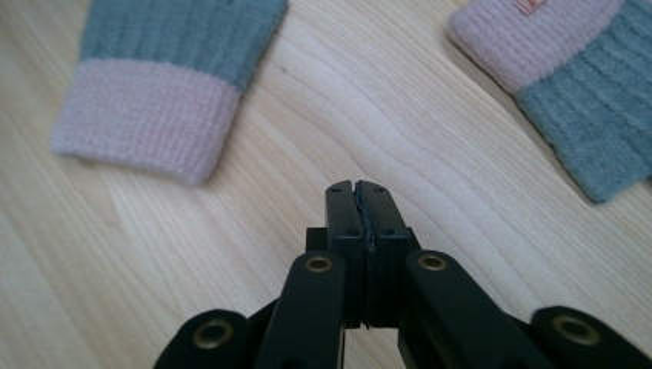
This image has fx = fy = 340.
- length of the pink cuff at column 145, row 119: 3.2 in.
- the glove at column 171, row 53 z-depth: 6.9 in.
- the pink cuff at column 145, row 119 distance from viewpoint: 6.3 in.
